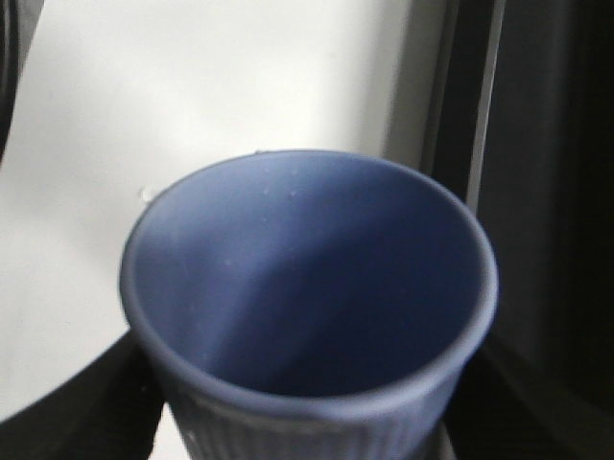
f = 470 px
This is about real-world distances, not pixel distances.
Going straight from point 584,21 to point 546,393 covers 32.5 cm.
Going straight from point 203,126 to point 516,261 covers 23.6 cm.
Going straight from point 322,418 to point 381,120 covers 29.4 cm.
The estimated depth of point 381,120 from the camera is 34.3 cm.
